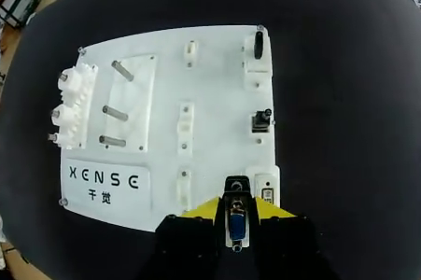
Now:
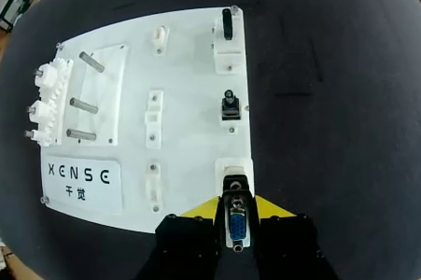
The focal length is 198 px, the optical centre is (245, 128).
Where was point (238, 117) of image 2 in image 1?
[266, 130]
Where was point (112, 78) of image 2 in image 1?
[142, 88]
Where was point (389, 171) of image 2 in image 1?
[395, 181]
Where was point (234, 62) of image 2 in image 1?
[261, 79]
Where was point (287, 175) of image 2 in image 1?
[306, 183]
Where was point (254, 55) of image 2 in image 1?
[278, 73]
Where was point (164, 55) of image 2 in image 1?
[195, 69]
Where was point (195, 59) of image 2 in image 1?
[225, 75]
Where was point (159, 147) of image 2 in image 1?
[190, 155]
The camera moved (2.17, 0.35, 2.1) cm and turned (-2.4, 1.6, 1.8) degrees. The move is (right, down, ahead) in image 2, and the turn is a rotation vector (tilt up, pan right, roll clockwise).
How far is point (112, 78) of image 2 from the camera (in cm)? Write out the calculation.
In image 1: (142, 88)
Lens distortion: too large to triangulate
Depth by eye ≈ 17.9 cm
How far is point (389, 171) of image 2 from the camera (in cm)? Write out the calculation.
In image 1: (395, 181)
Lens distortion: too large to triangulate
Depth by eye ≈ 19.9 cm
